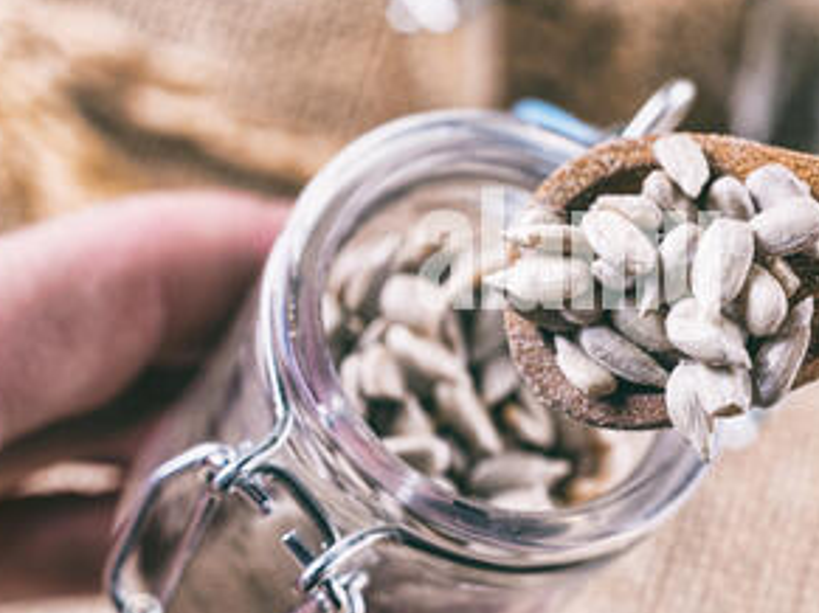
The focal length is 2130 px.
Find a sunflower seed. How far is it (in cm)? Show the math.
Pixel: (783, 355)
Edge pixels: (761, 406), (809, 299)
Apparent size = √((809 − 761)² + (406 − 299)²) = 117 px
Real size ≈ 1.5 cm
Distance from the camera = focal length × real size ÷ apparent size = 2130 × 1.5 ÷ 117 = 27.3 cm
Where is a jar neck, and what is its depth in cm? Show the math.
Pixel: (319, 378)
Edge pixels: (341, 153), (544, 563)
Apparent size = √((544 − 341)² + (563 − 153)²) = 458 px
Real size ≈ 6.6 cm
Distance from the camera = focal length × real size ÷ apparent size = 2130 × 6.6 ÷ 458 = 30.7 cm
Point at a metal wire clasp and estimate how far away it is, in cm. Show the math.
Pixel: (313, 580)
Edge pixels: (108, 569), (364, 577)
Apparent size = √((364 − 108)² + (577 − 569)²) = 256 px
Real size ≈ 3.7 cm
Distance from the camera = focal length × real size ÷ apparent size = 2130 × 3.7 ÷ 256 = 30.8 cm
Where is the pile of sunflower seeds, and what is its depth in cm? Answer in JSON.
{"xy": [674, 288], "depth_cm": 28.0}
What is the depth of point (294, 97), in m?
0.420
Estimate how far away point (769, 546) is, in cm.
39.9
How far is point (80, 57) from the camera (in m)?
0.410
